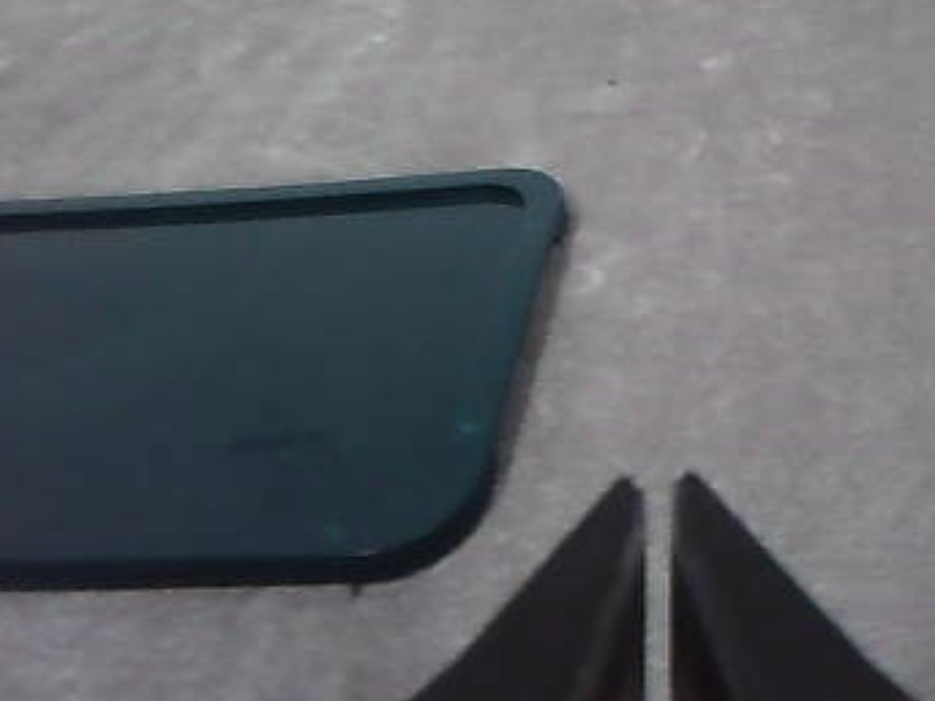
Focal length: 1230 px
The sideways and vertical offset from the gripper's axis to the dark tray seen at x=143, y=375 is 14.3 cm left and 9.3 cm down.
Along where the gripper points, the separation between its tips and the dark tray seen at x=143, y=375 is 20.4 cm.
